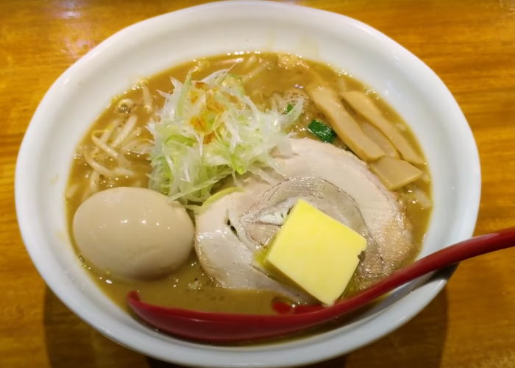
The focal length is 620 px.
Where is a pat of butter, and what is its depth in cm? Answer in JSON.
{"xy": [315, 252], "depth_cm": 26.3}
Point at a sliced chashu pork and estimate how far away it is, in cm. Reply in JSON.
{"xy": [273, 202], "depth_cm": 29.6}
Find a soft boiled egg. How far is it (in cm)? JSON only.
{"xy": [133, 232], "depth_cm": 27.0}
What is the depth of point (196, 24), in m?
0.349
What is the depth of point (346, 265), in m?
0.263
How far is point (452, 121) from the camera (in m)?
0.295
